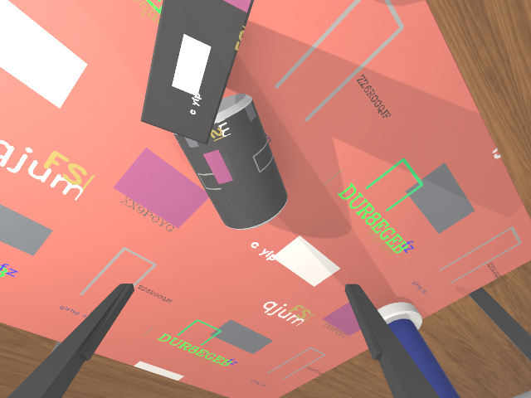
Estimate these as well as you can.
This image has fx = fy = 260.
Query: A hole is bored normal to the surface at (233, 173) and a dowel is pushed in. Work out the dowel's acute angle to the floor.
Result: About 87 deg
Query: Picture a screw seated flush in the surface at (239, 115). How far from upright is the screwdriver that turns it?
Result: About 40 deg
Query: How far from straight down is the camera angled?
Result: About 31 deg
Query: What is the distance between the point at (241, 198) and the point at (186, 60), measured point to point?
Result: About 14.7 cm
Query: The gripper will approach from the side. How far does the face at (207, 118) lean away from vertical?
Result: About 90 deg
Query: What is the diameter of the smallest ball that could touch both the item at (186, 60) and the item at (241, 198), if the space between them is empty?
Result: About 0.8 cm
